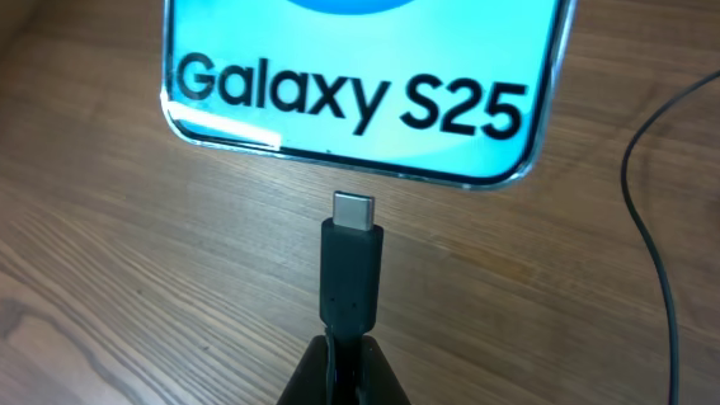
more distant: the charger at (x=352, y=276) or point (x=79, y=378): point (x=79, y=378)
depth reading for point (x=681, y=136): 34.6cm
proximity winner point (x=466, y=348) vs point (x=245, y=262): point (x=466, y=348)
